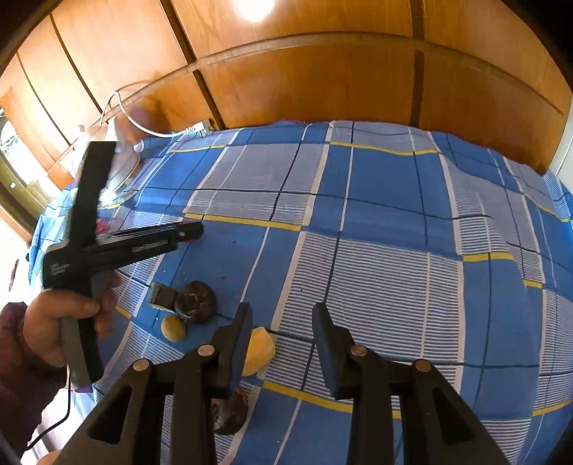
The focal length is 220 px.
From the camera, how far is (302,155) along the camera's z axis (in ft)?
0.94

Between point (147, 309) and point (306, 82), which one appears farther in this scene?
point (306, 82)

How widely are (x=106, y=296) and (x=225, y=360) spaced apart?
149 mm

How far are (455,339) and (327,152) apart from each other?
272 mm

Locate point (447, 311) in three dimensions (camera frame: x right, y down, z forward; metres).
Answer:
(0.148, 0.055, 0.151)

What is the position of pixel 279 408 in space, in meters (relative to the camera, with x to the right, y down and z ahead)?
(-0.002, 0.128, 0.145)

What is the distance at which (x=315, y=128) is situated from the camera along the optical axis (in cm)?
31.2

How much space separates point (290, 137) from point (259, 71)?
0.14 metres

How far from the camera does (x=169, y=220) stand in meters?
0.28

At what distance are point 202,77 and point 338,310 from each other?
0.45 meters

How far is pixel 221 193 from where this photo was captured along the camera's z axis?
28.3 centimetres

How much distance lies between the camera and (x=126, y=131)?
0.44 m

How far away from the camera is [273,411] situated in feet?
0.47

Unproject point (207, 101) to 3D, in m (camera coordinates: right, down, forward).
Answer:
(-0.150, -0.302, 0.352)

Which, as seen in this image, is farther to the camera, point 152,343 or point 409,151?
point 409,151

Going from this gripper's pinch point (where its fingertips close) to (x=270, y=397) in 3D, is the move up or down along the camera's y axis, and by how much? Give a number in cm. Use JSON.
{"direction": "down", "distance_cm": 8.4}

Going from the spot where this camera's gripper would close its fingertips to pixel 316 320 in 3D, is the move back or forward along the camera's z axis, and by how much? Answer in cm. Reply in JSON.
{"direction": "back", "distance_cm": 2.3}

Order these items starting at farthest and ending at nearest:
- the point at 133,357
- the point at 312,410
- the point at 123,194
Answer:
1. the point at 123,194
2. the point at 133,357
3. the point at 312,410

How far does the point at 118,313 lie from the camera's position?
219mm

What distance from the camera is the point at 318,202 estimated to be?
0.24 meters

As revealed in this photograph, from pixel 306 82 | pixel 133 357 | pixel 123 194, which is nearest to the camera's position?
pixel 133 357

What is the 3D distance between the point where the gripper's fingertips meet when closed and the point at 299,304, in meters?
0.06

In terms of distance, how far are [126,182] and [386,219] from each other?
0.49 metres

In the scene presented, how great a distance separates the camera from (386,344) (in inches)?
6.02

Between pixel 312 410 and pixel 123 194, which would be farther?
pixel 123 194

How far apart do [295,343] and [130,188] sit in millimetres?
439

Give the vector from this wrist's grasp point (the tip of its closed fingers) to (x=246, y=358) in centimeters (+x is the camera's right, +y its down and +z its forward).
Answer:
(-2.8, 4.6, 2.3)
